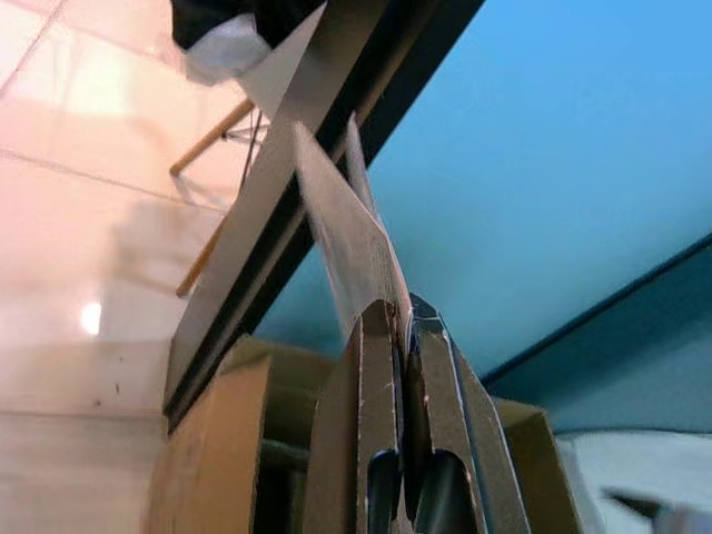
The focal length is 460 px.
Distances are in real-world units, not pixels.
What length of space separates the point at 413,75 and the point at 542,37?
3.48 inches

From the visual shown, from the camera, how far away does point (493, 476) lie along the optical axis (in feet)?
0.21

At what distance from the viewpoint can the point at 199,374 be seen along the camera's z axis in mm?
701

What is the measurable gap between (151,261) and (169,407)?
0.36 metres

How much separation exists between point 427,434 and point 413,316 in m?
0.03

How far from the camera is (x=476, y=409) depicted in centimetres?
7.1

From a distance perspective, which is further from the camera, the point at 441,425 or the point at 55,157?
the point at 55,157

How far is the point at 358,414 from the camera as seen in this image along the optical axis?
2.66 inches

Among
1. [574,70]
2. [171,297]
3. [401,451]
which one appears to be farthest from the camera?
[171,297]

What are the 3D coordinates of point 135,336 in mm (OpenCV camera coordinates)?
(-440, 138, 887)

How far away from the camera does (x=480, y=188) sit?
15.55 inches

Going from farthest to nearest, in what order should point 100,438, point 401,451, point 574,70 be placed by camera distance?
point 100,438
point 574,70
point 401,451

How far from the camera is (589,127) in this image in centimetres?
36.1

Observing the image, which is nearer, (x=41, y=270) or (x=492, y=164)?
(x=492, y=164)

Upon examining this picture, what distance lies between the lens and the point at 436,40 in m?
0.30

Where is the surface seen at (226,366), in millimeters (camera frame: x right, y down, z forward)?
(-155, 118, 529)

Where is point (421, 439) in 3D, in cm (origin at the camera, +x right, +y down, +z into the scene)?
(0.9, 2.6, 6.8)

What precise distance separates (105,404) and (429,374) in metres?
0.89

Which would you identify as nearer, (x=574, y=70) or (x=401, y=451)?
(x=401, y=451)

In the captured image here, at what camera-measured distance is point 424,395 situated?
71mm

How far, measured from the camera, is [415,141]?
351mm

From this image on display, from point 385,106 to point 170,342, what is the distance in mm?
760

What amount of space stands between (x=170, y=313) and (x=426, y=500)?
985mm
